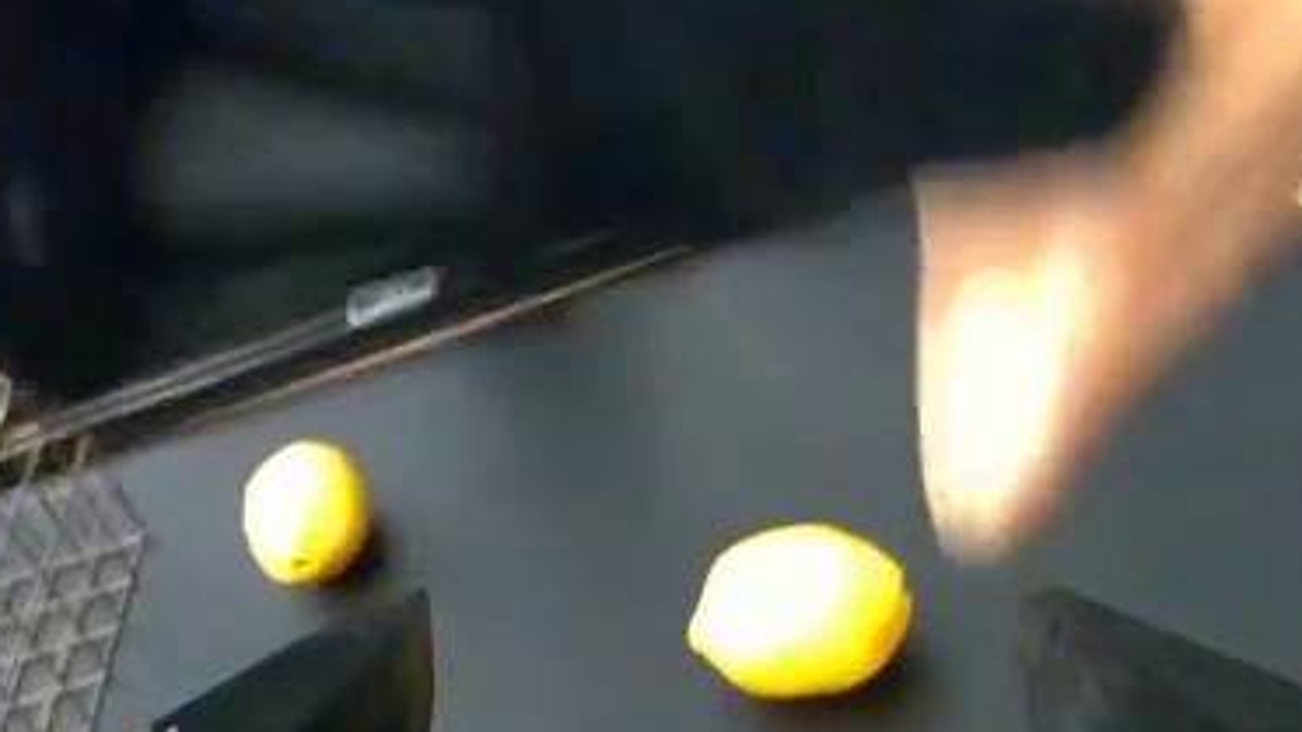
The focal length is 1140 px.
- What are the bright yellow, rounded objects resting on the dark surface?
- They are lemons.
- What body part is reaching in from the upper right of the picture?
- Hand
- Measure the width of the yellow lemon near column 803, row 611 from the image.
- Close to 69 millimeters.
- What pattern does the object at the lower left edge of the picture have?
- A grid of openings
